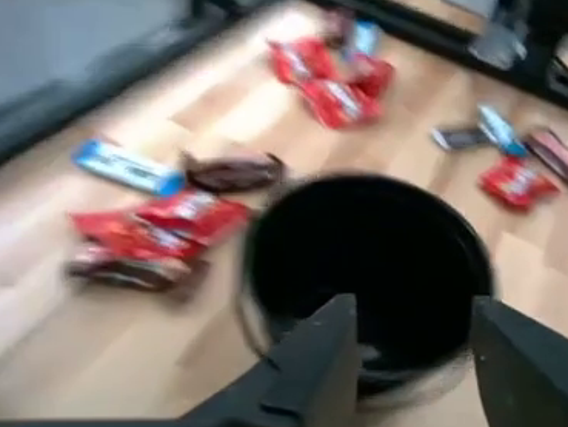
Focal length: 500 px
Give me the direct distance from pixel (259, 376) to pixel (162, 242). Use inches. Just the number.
13.6
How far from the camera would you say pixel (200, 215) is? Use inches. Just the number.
16.3
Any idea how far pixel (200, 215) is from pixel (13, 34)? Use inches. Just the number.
84.2
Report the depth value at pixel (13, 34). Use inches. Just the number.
85.9
